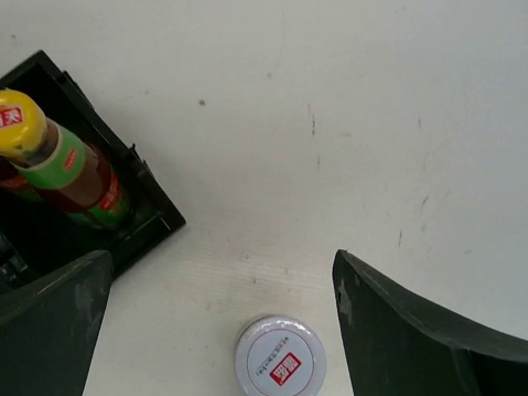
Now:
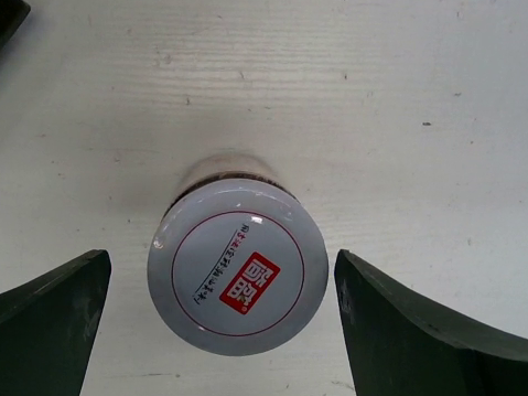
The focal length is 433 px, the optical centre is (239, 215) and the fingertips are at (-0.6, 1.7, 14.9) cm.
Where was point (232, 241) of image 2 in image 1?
[279, 344]
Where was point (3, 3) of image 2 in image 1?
[176, 219]
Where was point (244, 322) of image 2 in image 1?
[280, 390]
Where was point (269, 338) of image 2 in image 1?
out of view
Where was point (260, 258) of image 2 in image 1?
[292, 356]
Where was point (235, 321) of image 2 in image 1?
[276, 389]
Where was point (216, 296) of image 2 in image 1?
[268, 373]
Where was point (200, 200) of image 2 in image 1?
[265, 322]
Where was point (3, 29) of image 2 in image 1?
[171, 232]
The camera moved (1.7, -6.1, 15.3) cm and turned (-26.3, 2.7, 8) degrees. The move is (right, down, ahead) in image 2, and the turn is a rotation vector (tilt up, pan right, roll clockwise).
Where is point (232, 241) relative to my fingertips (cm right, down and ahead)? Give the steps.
In image 1: (279, 344)
Lens distortion: small
Without the rotation = (279, 344) rotated by (26.3, -2.7, -8) degrees = (261, 136)
Parallax in y = 136 - 241 = -105 px
Pixels from centre = 136 - 215 = -79 px
Depth = (focal length * move down - pixels from centre * move ahead) / parallax = (433 * (-6.1) - (-79) * 15.3) / (-105) = (-2641.3 - (-1208.7)) / (-105) = -1432.6 / (-105) = 13.6 cm
Right of the camera = (x - centre x) * depth / focal length = (232 - 239) * 13.6 / 433 = -0.2 cm
Down from the camera = (y - centre y) * depth / focal length = (241 - 215) * 13.6 / 433 = 0.8 cm
Offset = (right, down, depth) - fingertips = (-0.2, 0.8, 13.6) - (-0.6, 1.7, 14.9) = (0.4, -0.9, -1.3) cm
Would closing now pinch that exact spot? maybe
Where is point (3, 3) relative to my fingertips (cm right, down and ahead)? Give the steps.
In image 1: (176, 219)
Lens distortion: small
Without the rotation = (176, 219) rotated by (26.3, -2.7, -8) degrees = (133, 18)
Parallax in x = 133 - 3 = 130 px
Pixels from centre = 133 - 239 = -106 px
Depth = (focal length * move right - pixels from centre * move ahead) / parallax = (433 * 1.7 - (-106) * 15.3) / 130 = (736.1 - (-1621.8)) / 130 = 2357.9 / 130 = 18.1 cm
Right of the camera ≈ -10.0 cm
Down from the camera ≈ -9.0 cm
Offset = (right, down, depth) - fingertips = (-10.0, -9.0, 18.1) - (-0.6, 1.7, 14.9) = (-9.4, -10.7, 3.2) cm
Would closing now pinch that exact spot? no
